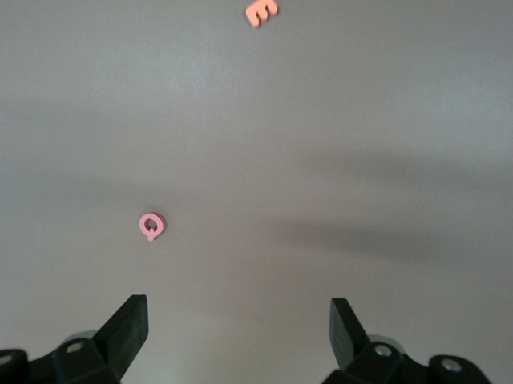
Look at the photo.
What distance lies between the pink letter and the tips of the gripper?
28.7 centimeters
